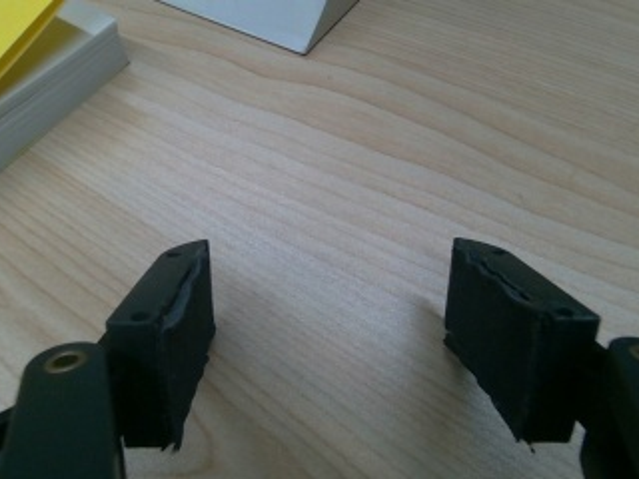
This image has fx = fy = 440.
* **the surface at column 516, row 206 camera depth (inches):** 5.1
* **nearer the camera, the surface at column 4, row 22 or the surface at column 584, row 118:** surface at column 4, row 22
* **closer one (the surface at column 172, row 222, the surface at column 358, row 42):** surface at column 172, row 222
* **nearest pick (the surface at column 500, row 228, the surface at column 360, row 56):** surface at column 500, row 228
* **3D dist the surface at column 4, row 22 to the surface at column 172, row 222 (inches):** 2.8
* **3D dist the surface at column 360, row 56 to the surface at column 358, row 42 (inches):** 0.3
